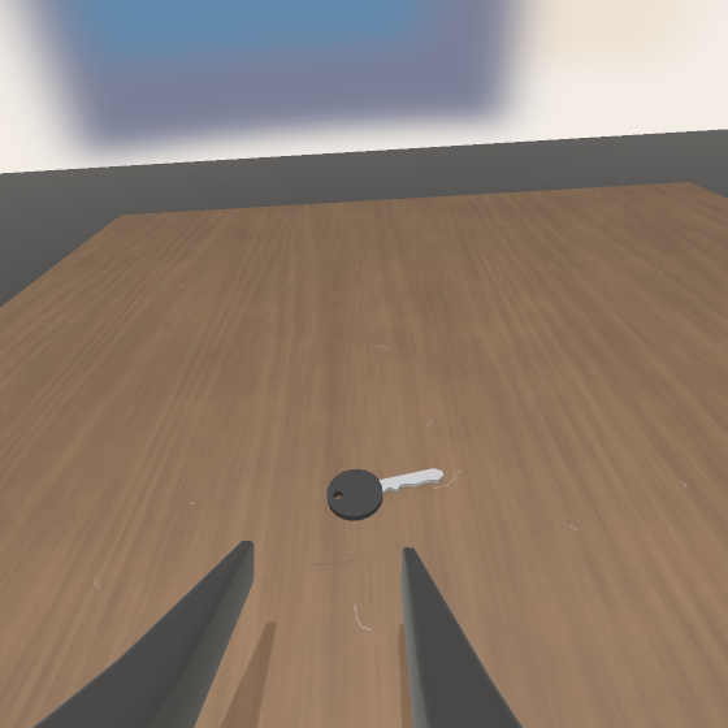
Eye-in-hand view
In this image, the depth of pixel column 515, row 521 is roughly 17 centimeters.
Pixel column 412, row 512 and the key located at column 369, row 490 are 2 centimeters apart.
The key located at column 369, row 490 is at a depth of 19 centimeters.
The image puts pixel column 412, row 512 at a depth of 18 centimeters.
